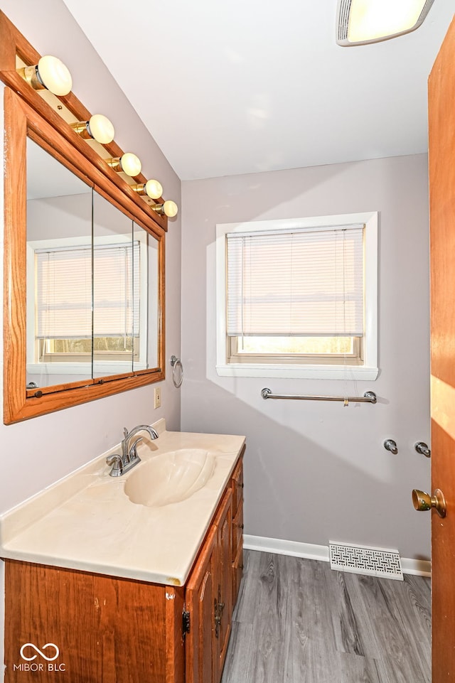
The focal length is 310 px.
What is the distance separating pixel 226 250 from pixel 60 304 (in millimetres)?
1261

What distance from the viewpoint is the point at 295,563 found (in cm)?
186

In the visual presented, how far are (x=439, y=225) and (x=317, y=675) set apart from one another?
5.51 feet

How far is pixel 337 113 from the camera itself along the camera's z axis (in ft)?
4.95

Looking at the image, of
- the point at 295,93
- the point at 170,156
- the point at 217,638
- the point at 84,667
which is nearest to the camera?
the point at 84,667

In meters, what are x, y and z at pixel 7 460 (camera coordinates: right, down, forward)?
(-0.57, 0.31, 0.81)

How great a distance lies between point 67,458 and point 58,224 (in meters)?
0.76

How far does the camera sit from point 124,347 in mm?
1404

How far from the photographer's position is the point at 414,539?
5.95ft

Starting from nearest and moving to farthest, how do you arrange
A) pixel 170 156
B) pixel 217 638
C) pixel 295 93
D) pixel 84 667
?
pixel 84 667, pixel 217 638, pixel 295 93, pixel 170 156

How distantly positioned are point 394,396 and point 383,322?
0.44 metres

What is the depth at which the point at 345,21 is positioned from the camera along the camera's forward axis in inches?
40.2

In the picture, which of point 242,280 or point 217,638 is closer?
point 217,638

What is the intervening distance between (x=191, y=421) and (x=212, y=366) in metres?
0.39

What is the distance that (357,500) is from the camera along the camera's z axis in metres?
1.88

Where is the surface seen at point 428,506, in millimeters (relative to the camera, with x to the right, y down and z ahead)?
(488, 401, 765)

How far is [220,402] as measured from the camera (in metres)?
2.05

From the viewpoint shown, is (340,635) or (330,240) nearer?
(340,635)

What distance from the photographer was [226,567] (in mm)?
1210

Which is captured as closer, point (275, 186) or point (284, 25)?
point (284, 25)

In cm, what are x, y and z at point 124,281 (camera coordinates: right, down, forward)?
(-46, -26, 140)

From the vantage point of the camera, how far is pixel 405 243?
182 centimetres

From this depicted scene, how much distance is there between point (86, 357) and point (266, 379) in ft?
3.74
